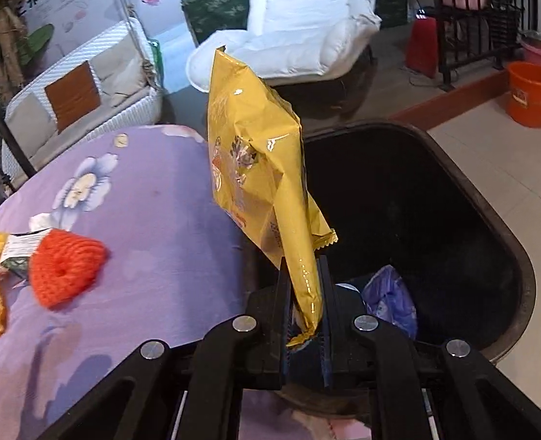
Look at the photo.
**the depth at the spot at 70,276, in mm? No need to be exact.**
200mm

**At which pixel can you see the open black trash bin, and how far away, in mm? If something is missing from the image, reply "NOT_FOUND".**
511,248, 166mm

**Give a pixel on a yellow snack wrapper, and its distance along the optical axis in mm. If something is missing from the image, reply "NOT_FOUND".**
259,164, 117mm

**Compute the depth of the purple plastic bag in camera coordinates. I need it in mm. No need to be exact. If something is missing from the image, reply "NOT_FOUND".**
436mm

